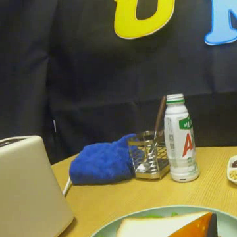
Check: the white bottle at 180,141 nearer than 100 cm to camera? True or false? true
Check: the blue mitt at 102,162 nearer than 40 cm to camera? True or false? false
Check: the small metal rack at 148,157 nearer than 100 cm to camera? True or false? true
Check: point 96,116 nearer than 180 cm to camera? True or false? true
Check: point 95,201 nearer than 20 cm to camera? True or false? false
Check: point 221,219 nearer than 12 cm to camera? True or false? false
